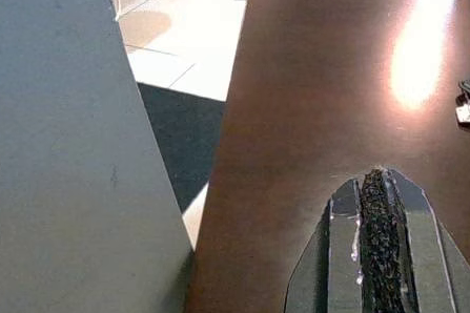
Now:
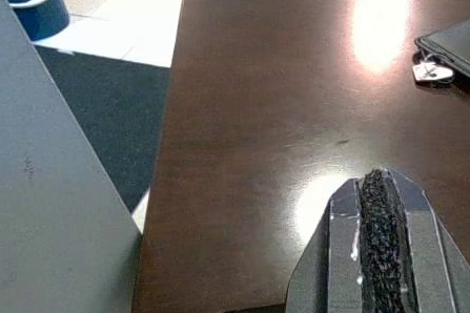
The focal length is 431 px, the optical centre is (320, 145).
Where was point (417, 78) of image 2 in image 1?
[461, 119]
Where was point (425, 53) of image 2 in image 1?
[468, 95]
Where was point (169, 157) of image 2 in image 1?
[222, 179]
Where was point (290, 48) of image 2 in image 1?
[338, 85]
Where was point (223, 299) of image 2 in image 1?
out of view
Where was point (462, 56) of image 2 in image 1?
out of view
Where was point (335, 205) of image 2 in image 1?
on the gripper
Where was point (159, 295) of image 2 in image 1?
[208, 308]
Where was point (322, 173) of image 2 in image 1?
hidden
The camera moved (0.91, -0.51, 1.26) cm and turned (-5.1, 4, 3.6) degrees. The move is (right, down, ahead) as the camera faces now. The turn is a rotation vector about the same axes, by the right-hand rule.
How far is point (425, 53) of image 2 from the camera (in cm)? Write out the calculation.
In image 1: (468, 95)
Lens distortion: small
Corrected for the turn = (468, 95) rotated by (5.1, -4, -3.6) degrees = (432, 49)
Disparity in x = 432 - 425 = 7 px, too small to triangulate
Depth ≈ 32.7 cm
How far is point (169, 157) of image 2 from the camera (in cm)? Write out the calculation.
In image 1: (222, 179)
Lens distortion: small
Corrected for the turn = (222, 179) rotated by (5.1, -4, -3.6) degrees = (191, 148)
Disparity in x = 191 - 169 = 22 px
Pixels from centre = 191 - 320 = -129 px
Depth = (focal length * move right - pixels from centre * move ahead) / disparity = (431 * 0.91 - (-129) * 1.26) / 22 = (392.21 - (-162.54)) / 22 = 554.75 / 22 = 25.2 cm
